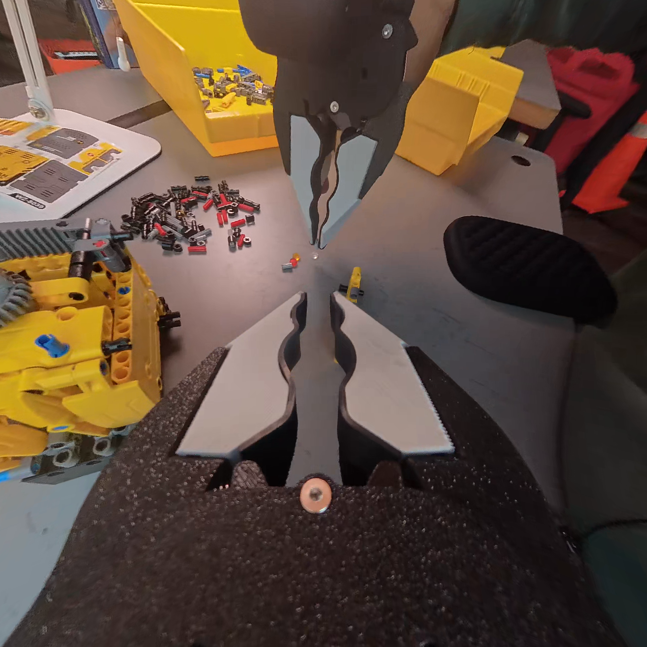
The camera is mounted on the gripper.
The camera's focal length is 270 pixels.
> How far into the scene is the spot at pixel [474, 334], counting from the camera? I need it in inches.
10.1in
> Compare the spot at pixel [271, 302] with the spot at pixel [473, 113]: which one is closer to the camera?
the spot at pixel [271, 302]
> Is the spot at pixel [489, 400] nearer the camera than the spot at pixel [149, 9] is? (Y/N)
Y
